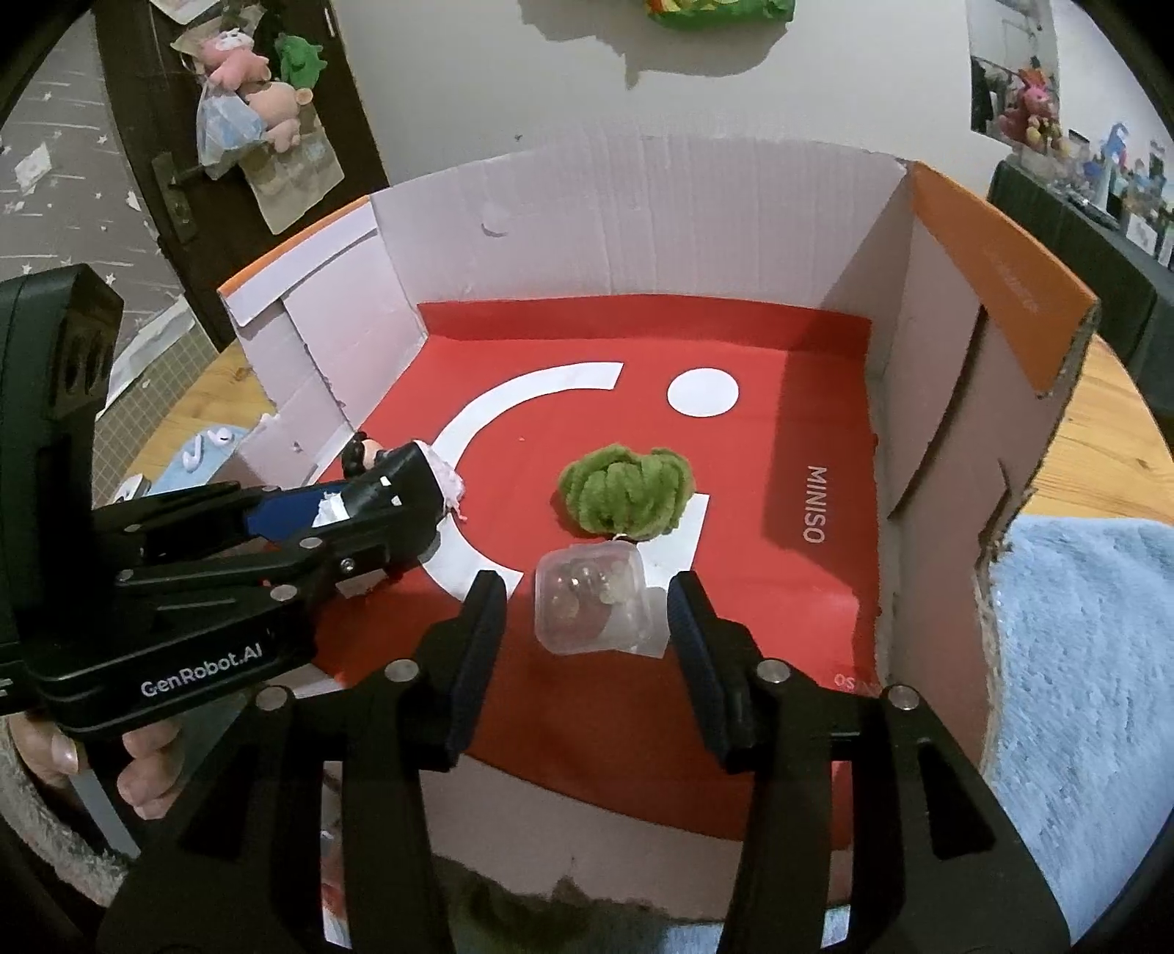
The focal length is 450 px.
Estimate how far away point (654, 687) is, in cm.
11.7
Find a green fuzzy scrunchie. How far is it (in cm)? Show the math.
Position in the image: (617, 492)
Edges: (558, 487), (689, 497)
Size in pixels = √((689 - 558)² + (497 - 487)²) = 131 px
True size ≈ 4.4 cm
Depth = focal length × true size / size in pixels = 450 × 4.4 / 131 = 15.1 cm
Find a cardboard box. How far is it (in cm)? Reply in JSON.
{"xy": [939, 266], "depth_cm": 10.3}
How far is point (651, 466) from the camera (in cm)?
14.2
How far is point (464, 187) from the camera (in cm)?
19.5
